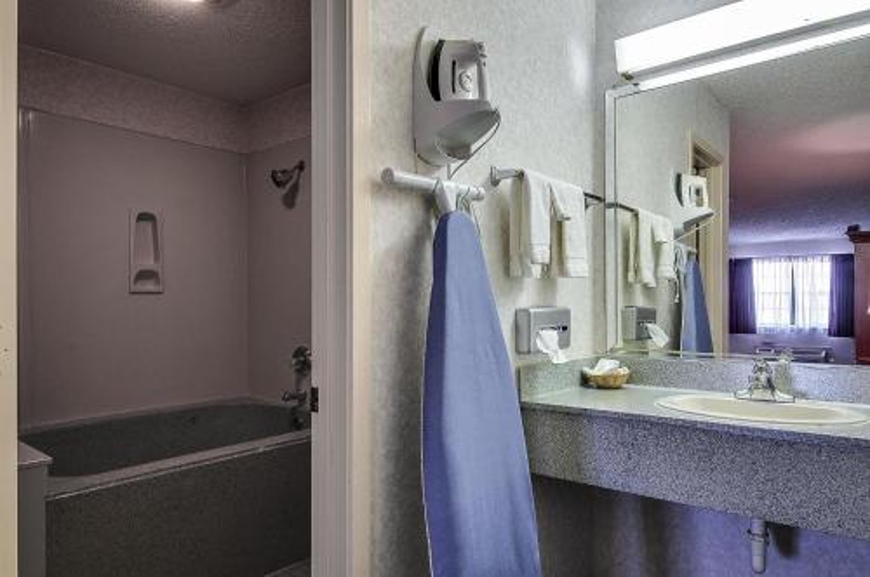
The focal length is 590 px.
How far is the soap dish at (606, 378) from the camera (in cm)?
189.0
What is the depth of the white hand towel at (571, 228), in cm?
172.0
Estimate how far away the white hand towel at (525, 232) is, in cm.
162.1
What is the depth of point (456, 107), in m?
1.37
